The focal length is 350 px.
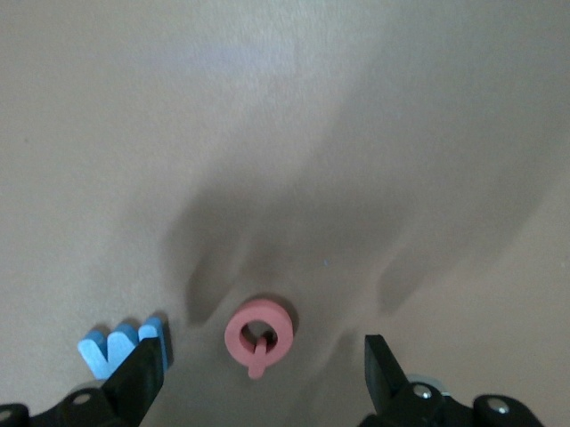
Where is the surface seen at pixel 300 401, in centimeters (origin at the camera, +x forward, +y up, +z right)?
(18.1, -9.9, 0.7)

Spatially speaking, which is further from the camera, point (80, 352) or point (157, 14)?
point (80, 352)

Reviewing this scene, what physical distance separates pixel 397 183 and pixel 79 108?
145 millimetres

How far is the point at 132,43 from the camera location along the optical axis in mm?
143

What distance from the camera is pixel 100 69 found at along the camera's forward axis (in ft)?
0.473

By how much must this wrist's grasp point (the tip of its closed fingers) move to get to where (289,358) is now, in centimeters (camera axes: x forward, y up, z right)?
(1.2, -1.3, 1.2)

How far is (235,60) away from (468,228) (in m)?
0.133

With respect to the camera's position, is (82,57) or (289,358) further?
(289,358)

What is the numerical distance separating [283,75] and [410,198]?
0.264 feet

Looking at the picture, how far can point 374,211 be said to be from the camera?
0.162 metres

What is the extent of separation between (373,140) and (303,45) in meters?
0.051

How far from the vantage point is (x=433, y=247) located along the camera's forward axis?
167mm

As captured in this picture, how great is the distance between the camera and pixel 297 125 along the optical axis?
15.3 centimetres

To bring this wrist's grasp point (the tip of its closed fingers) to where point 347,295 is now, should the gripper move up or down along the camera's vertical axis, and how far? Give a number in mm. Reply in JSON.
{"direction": "up", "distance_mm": 20}

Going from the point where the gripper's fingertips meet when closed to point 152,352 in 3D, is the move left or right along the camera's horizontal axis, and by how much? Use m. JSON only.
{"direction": "left", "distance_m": 0.043}

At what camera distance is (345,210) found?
6.35 inches

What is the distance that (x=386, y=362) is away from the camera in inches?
4.85

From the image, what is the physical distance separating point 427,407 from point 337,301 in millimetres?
76

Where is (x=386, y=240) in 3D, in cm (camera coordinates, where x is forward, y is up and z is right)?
(16.5, -1.2, 4.8)

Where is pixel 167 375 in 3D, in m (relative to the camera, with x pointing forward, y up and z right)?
(0.174, -0.082, -0.061)

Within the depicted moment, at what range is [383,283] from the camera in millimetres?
170

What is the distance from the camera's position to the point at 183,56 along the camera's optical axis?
14.5cm

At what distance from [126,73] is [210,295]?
10.6cm

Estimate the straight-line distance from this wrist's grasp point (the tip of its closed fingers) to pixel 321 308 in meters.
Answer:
0.032

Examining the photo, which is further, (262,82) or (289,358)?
(289,358)
